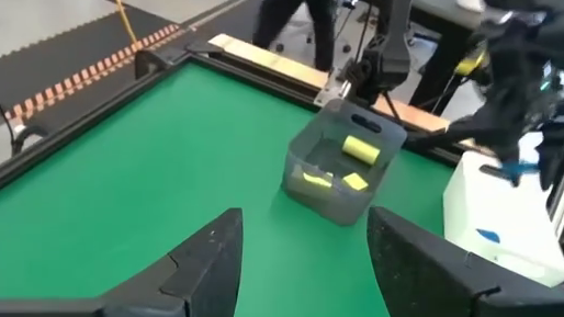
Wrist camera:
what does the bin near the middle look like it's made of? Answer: It looks like it's made of semi-transparent plastic.
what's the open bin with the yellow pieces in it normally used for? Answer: holding or storing small items
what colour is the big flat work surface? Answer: The work surface is green.
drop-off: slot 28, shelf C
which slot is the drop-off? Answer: slot 28
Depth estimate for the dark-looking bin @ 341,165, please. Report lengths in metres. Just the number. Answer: 0.60
